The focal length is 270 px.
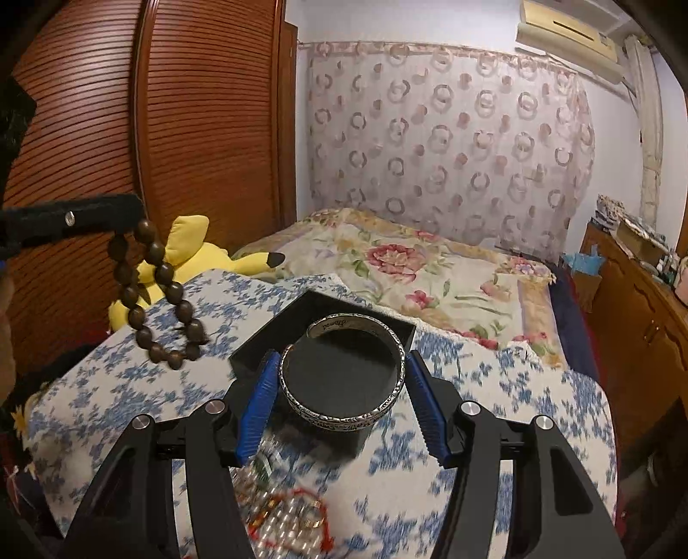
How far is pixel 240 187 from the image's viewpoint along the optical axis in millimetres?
1048

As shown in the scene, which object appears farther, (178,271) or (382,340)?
(178,271)

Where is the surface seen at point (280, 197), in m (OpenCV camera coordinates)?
(-0.334, -0.500, 1.339)

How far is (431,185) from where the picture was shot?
5.916 ft

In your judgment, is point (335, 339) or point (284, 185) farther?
point (284, 185)

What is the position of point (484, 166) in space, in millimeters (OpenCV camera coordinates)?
(1017, -887, 1558)

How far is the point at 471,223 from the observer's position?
1810 mm

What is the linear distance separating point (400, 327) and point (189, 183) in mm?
927

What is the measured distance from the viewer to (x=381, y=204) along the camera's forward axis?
2.05 meters

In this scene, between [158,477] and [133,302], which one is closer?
[158,477]

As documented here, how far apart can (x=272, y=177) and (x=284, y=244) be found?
41.9 centimetres

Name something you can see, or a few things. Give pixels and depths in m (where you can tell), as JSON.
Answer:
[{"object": "blue floral cloth", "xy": [495, 409]}, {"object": "carved silver bangle", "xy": [344, 422]}, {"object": "wooden wardrobe", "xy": [194, 129], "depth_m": 0.719}, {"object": "open black box", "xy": [275, 336], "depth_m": 0.261}]

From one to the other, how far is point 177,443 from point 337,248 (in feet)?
3.64

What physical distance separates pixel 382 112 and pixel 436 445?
2131 mm

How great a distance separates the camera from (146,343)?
0.12m

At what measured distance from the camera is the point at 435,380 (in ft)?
0.30

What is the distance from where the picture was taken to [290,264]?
0.97 meters

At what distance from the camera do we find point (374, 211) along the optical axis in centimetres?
210.4
